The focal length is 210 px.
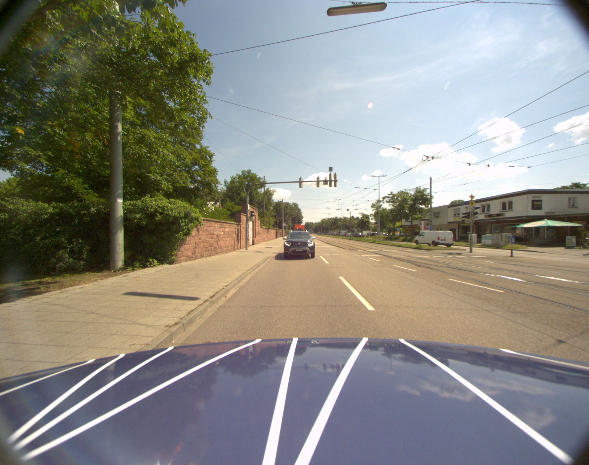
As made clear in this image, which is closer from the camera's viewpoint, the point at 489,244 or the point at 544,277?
the point at 544,277

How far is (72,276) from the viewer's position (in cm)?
657

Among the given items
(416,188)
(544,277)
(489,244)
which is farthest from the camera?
(416,188)

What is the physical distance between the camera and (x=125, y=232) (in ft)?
24.7

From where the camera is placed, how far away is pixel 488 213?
31.3 metres

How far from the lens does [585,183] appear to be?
121ft

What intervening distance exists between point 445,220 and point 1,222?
52.0 meters

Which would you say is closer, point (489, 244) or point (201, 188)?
point (201, 188)

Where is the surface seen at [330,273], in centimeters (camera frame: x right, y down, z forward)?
(137, 150, 805)

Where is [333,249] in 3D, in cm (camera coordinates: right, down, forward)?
(360, 141, 1979)

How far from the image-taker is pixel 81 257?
6825 mm

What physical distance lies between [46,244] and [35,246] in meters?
0.31

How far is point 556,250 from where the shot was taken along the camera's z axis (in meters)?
19.2

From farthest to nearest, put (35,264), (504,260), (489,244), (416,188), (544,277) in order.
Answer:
1. (416,188)
2. (489,244)
3. (504,260)
4. (544,277)
5. (35,264)

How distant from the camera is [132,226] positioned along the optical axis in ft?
23.2

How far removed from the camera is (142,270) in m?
7.30

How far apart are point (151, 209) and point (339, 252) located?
1281cm

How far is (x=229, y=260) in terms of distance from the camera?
1072 cm

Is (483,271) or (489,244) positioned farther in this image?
(489,244)

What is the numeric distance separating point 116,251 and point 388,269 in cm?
1032

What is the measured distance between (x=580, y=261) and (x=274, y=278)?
20.1 metres

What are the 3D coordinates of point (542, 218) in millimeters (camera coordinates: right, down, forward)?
(30980, -2109, 25947)

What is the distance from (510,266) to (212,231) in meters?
15.6
